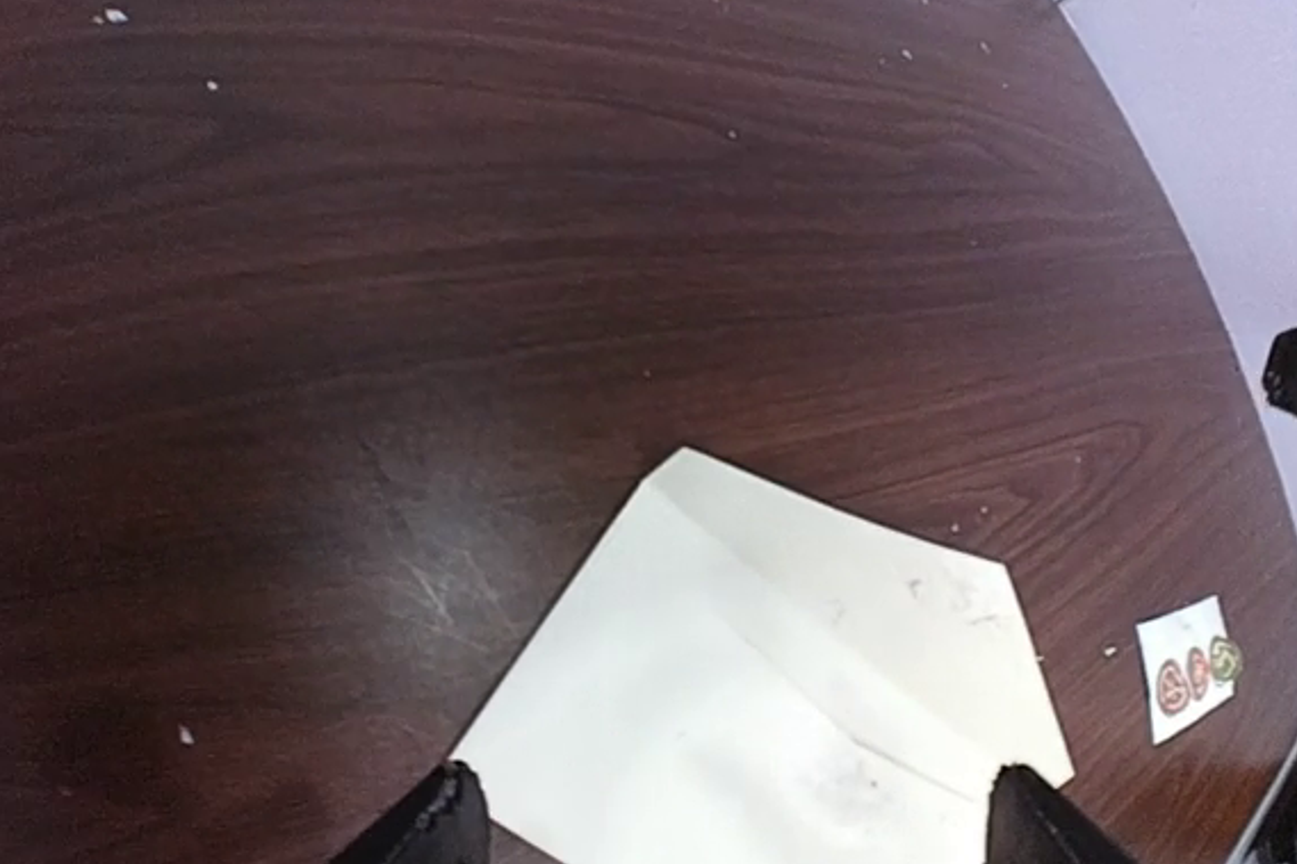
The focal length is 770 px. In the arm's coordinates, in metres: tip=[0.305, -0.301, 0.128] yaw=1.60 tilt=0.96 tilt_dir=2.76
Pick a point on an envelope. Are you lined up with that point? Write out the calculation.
Envelope: pixel (757, 726)
Where the gripper would land if lowered straight down: (511, 764)
Gap right in the image ≈ 0.078 m
Gap up in the image ≈ 0.015 m
Image right, in the arm's axes = (cos(yaw), sin(yaw)) = (cos(1.60), sin(1.60)) = (-0.029, 1.000)
Image up, in the arm's axes = (-sin(yaw), cos(yaw)) = (-1.000, -0.029)
Move = gap right * image right + gap up * image up = 0.078 * (-0.029, 1.000) + 0.015 * (-1.000, -0.029) = (-0.017, 0.078) m
New position = tip + move = (0.305, -0.301) + (-0.017, 0.078) = (0.288, -0.223) m
Length of the move = sqrt((-0.017)^2 + 0.078^2) = 0.080 m
Lined up (within 0.02 m)? 0.080 >= 0.02, so no
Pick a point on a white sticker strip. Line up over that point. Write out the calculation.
White sticker strip: pixel (1181, 641)
Where the gripper would land if lowered straight down: (511, 764)
Gap right in the image ≈ 0.368 m
Gap up in the image ≈ 0.048 m
Image right, in the arm's axes = (cos(yaw), sin(yaw)) = (cos(1.60), sin(1.60)) = (-0.029, 1.000)
Image up, in the arm's axes = (-sin(yaw), cos(yaw)) = (-1.000, -0.029)
Move = gap right * image right + gap up * image up = 0.368 * (-0.029, 1.000) + 0.048 * (-1.000, -0.029) = (-0.059, 0.367) m
New position = tip + move = (0.305, -0.301) + (-0.059, 0.367) = (0.246, 0.066) m
Length of the move = sqrt((-0.059)^2 + 0.367^2) = 0.372 m
Lined up before moving (within 0.02 m)? 0.372 >= 0.02, so no
